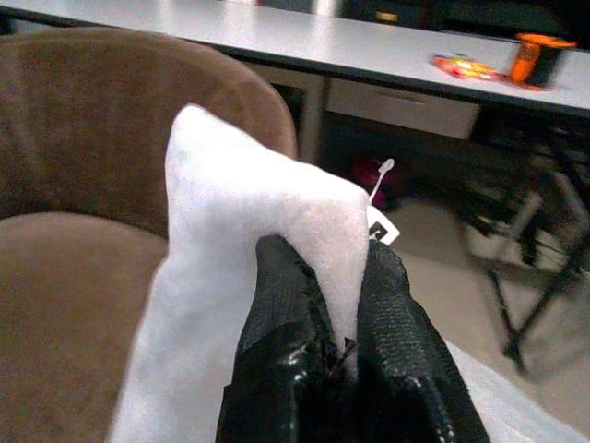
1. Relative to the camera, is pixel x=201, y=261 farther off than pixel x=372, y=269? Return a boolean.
true
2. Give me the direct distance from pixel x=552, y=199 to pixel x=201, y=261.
118.7 centimetres
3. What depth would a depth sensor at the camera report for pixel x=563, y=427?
14.2 centimetres
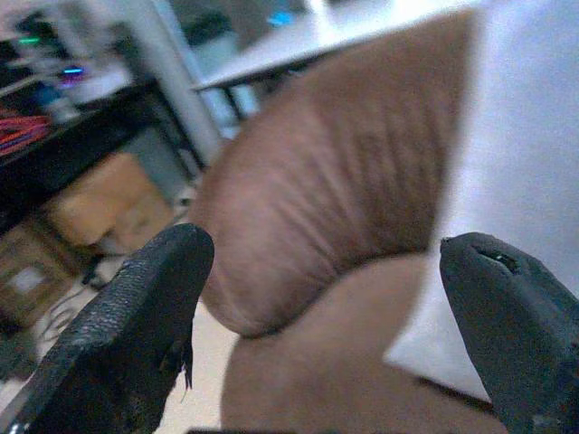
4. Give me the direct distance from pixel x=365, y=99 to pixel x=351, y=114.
3.4 centimetres
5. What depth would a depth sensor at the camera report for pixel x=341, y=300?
67.1 centimetres
